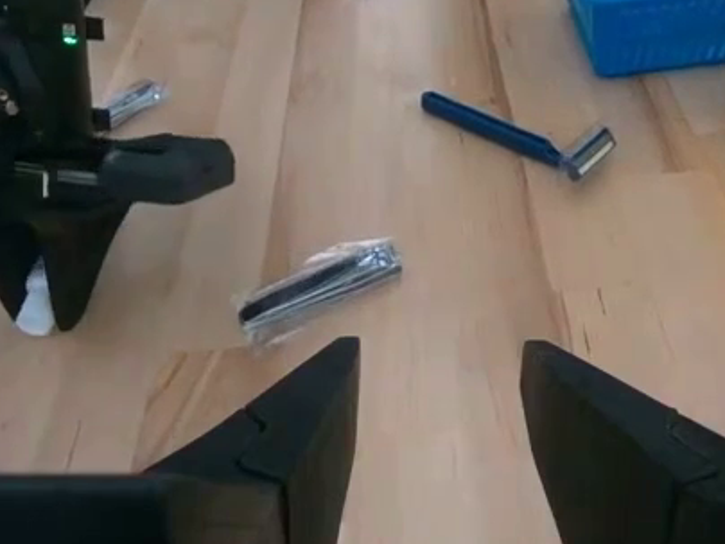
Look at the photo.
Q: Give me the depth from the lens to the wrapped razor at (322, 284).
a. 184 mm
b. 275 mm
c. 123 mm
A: b
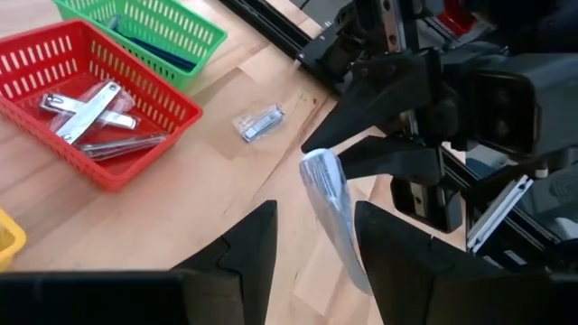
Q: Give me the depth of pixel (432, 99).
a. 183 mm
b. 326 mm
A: a
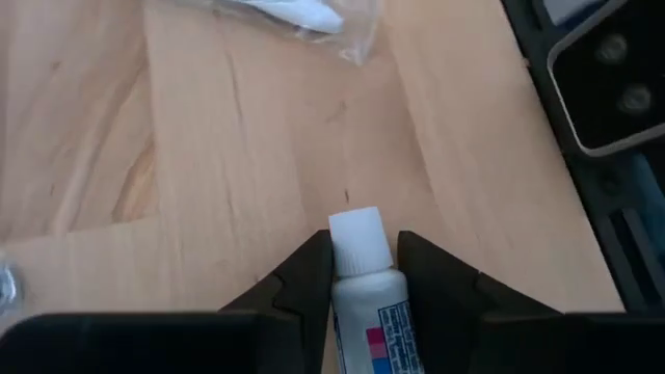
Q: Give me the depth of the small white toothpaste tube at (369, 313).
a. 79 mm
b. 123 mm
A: a
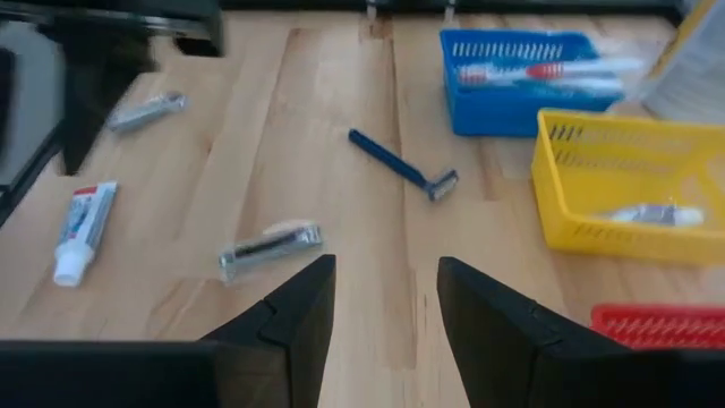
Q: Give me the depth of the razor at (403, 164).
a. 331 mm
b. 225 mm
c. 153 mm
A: a
